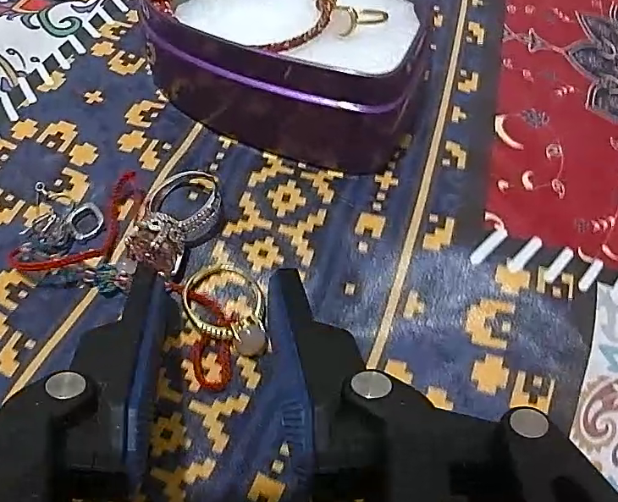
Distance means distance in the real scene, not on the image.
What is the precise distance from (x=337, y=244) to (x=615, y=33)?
0.554ft

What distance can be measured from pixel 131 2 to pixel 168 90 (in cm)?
6.5

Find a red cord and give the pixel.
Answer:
(65, 255)

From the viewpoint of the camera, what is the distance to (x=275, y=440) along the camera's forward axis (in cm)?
11.1

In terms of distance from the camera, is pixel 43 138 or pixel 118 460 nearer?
pixel 118 460

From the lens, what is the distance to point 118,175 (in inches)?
5.67

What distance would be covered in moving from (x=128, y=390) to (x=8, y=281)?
0.216 feet

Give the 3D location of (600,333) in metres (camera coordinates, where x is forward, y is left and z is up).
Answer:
(0.117, -0.074, -0.023)

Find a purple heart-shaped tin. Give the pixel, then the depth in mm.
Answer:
(275, 98), 132 mm

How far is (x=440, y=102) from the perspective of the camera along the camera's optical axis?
16.6 cm

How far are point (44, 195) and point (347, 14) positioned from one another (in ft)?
0.367

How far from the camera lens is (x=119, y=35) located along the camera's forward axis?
17.8cm

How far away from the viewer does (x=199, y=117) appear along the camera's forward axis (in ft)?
0.508

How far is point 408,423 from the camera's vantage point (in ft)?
0.257

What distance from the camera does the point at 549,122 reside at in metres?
0.162

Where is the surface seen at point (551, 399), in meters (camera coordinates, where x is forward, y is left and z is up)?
(0.112, -0.058, -0.037)

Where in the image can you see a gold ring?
(364,19)

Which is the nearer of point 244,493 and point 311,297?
point 244,493

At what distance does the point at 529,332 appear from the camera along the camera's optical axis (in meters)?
0.120

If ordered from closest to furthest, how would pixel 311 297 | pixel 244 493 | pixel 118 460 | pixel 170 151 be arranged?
pixel 118 460 → pixel 244 493 → pixel 311 297 → pixel 170 151
